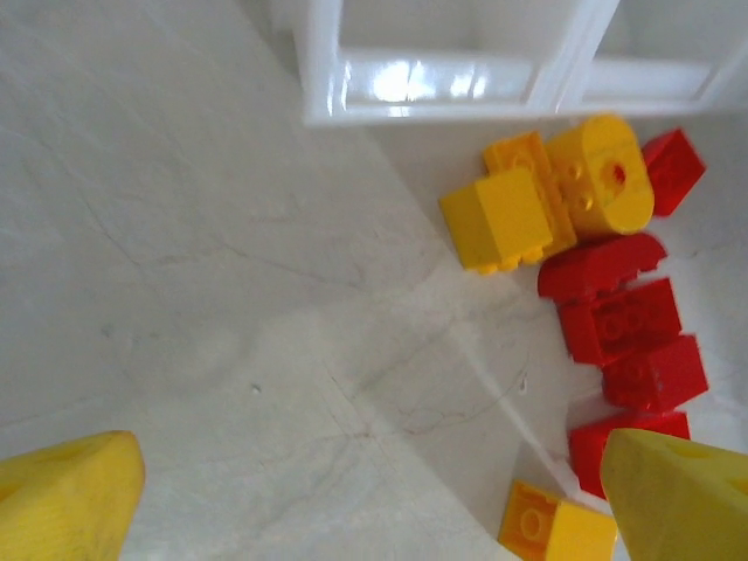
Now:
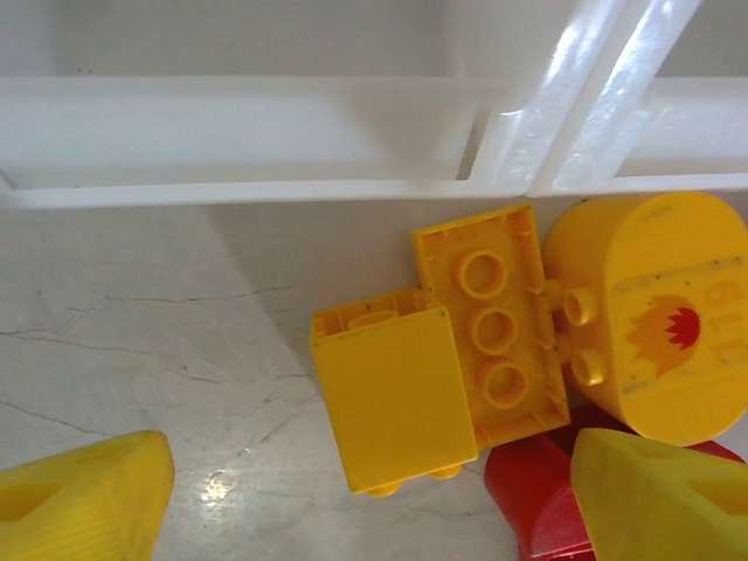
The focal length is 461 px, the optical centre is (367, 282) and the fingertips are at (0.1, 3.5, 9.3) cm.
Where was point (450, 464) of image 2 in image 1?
[538, 246]
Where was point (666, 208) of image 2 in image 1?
[601, 119]
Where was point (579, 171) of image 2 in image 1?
[567, 99]
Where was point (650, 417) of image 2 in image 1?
[616, 217]
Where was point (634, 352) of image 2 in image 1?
[603, 186]
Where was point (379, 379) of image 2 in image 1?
[503, 200]
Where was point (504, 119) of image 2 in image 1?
[545, 70]
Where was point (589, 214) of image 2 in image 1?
[563, 133]
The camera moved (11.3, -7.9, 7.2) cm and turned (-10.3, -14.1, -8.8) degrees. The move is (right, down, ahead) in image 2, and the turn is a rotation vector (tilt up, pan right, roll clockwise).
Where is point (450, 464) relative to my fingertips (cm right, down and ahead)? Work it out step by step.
In image 1: (538, 246)
Lens distortion: small
Without the rotation = (538, 246) rotated by (10.3, 14.1, 8.8) degrees = (702, 191)
Parallax in y = 191 - 464 = -273 px
Pixels from centre = 191 - 282 = -91 px
Depth = (focal length × move down - pixels from centre × move ahead) / parallax = (461 × (-7.9) - (-91) × 7.2) / (-273) = (-3641.9 - (-655.2)) / (-273) = -2986.7 / (-273) = 10.9 cm
Right of the camera = (x - centre x) × depth / focal length = (450 - 367) × 10.9 / 461 = 2.0 cm
Down from the camera = (y - centre y) × depth / focal length = (464 - 282) × 10.9 / 461 = 4.3 cm
From the fingertips = (right, down, depth) - fingertips = (2.0, 4.3, 10.9) - (0.1, 3.5, 9.3) = (1.9, 0.8, 1.6) cm
Between the fingers? maybe
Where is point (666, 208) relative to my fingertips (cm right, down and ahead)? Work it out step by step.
In image 1: (601, 119)
Lens distortion: small
Without the rotation = (601, 119) rotated by (10.3, 14.1, 8.8) degrees = (838, 34)
Parallax in y = 34 - 208 = -174 px
Pixels from centre = 34 - 282 = -248 px
Depth = (focal length × move down - pixels from centre × move ahead) / parallax = (461 × (-7.9) - (-248) × 7.2) / (-174) = (-3641.9 - (-1785.6)) / (-174) = -1856.3 / (-174) = 10.7 cm
Right of the camera = (x - centre x) × depth / focal length = (666 - 367) × 10.7 / 461 = 6.9 cm
Down from the camera = (y - centre y) × depth / focal length = (208 - 282) × 10.7 / 461 = -1.7 cm
From the fingertips = (right, down, depth) - fingertips = (6.9, -1.7, 10.7) - (0.1, 3.5, 9.3) = (6.8, -5.2, 1.4) cm
Between the fingers? no
